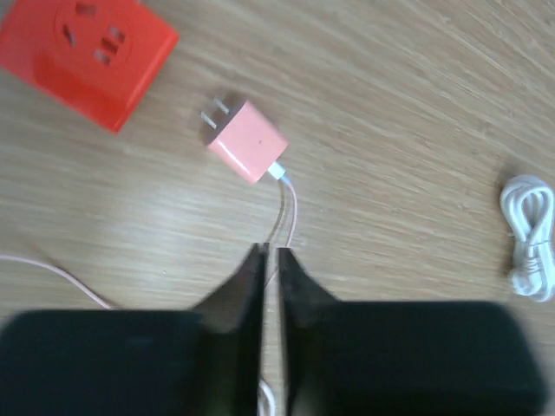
<question>If the red cube socket is tapped gently on its right side as the camera sees it, so it shifts a bit, are the pink adapter plug and the red cube socket closer together or further apart afterwards?
A. closer together
B. further apart</question>
<answer>B</answer>
<question>Would nudging the red cube socket rightward in the camera's view give it more room from the pink adapter plug?
A. yes
B. no</question>
<answer>B</answer>
<question>Pulled directly away from the camera, would the red cube socket lead the way ahead of the pink adapter plug?
A. no
B. yes</question>
<answer>A</answer>
<question>Applying a synthetic depth-of-field filter focused right near the lens, which would lose less detail, the pink adapter plug or the red cube socket?
A. the pink adapter plug
B. the red cube socket</question>
<answer>B</answer>
